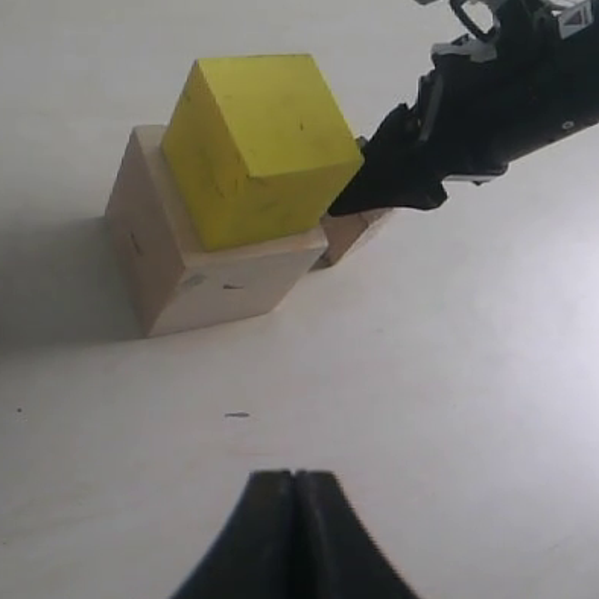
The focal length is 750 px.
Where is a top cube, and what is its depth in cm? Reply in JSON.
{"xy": [259, 145], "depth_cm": 30.0}
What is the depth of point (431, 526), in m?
0.42
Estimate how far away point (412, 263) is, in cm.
50.2
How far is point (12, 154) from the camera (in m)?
0.42
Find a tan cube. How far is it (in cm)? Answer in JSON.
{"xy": [189, 286], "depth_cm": 35.7}
